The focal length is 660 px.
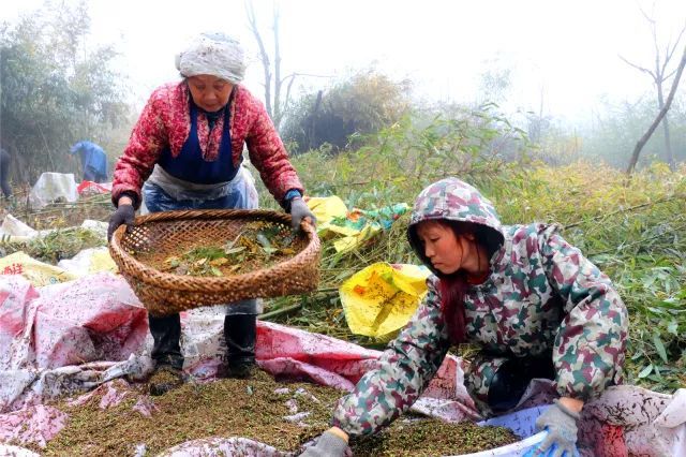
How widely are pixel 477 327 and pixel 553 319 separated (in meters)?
0.23

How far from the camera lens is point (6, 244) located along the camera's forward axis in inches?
182

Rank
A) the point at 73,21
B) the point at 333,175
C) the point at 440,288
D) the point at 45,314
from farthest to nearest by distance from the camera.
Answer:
the point at 73,21, the point at 333,175, the point at 45,314, the point at 440,288

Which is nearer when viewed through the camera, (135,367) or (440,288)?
(440,288)

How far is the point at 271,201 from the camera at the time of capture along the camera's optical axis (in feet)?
16.3

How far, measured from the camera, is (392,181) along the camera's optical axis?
4.41 meters

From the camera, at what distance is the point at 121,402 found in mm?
2387

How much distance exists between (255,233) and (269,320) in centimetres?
80

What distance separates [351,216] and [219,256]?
1.54 metres

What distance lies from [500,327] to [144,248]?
4.50 feet

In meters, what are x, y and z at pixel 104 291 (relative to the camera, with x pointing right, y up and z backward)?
(-1.08, -0.28, -2.99)

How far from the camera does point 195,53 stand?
228 cm

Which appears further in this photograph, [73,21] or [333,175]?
[73,21]

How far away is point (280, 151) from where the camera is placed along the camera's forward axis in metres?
2.71

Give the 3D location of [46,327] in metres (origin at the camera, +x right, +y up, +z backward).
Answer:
(-1.28, -0.43, -2.85)

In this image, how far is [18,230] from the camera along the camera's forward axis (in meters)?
5.12

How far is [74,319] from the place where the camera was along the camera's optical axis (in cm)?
288

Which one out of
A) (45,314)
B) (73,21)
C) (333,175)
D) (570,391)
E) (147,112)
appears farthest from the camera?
(73,21)

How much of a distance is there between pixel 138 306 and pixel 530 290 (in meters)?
1.81

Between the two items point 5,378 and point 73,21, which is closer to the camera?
point 5,378

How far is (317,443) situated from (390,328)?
45.9 inches

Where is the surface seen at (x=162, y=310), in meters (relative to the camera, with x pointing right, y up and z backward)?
(-0.57, -0.26, -2.07)

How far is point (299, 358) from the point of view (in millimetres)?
2822
